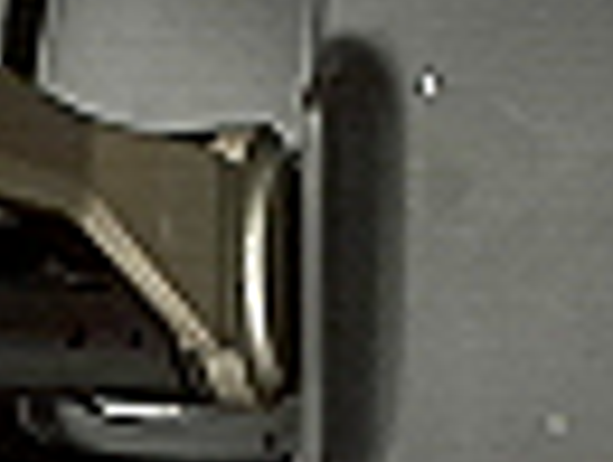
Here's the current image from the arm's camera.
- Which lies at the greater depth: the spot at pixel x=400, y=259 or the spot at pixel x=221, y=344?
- the spot at pixel x=400, y=259
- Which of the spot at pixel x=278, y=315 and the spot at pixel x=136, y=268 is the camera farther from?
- the spot at pixel x=278, y=315
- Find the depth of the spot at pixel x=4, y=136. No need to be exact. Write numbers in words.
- twenty-two centimetres
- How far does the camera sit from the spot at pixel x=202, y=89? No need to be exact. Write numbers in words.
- forty-seven centimetres
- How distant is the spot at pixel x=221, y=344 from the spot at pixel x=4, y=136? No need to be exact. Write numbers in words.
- thirteen centimetres
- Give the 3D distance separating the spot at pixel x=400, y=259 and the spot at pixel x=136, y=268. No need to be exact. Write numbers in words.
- fifteen centimetres
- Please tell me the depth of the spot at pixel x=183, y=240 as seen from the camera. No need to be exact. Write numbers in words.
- thirty centimetres
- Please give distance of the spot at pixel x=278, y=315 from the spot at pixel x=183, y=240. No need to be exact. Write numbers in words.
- six centimetres
